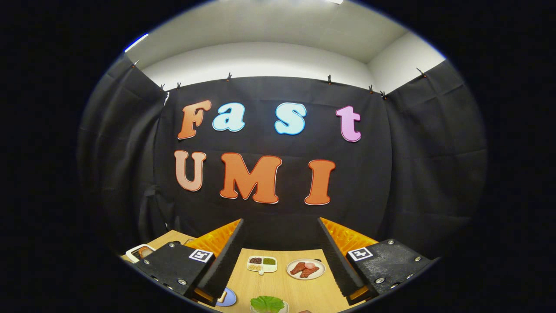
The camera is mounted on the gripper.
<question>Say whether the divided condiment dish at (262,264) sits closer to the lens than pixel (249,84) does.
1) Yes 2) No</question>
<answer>1</answer>
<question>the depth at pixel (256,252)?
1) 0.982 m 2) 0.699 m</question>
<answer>2</answer>
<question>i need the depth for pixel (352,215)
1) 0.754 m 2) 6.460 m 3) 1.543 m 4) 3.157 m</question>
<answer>1</answer>
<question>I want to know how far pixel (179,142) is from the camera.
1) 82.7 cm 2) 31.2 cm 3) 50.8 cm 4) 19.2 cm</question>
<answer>1</answer>
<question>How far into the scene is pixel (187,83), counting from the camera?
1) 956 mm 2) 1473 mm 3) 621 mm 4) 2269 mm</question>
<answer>1</answer>
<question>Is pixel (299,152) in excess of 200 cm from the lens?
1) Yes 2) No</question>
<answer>2</answer>
